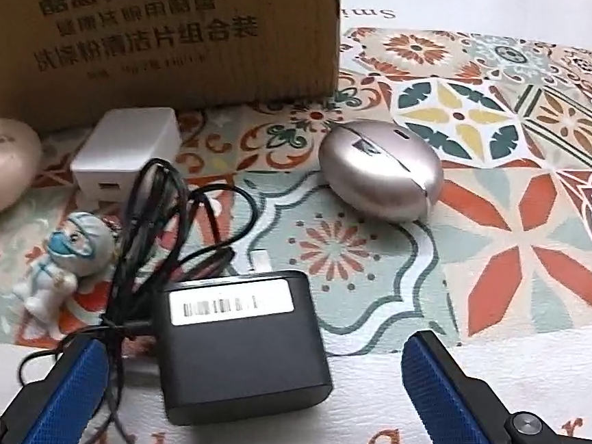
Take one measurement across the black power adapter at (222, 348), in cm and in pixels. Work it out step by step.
Actual size: about 4.9 cm
Edge pixels: (157, 358), (321, 335)
Apparent size = sqrt((321 - 157)^2 + (358 - 335)^2) = 166 px
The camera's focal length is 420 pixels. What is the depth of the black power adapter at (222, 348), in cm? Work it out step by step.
Distance = focal length * actual size / apparent size = 420 * 4.9 / 166 = 12.4 cm
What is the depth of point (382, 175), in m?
0.165
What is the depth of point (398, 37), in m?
0.310
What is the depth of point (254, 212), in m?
0.192
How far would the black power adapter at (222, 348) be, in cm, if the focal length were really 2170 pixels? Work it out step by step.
Distance = focal length * actual size / apparent size = 2170 * 4.9 / 166 = 64.1 cm
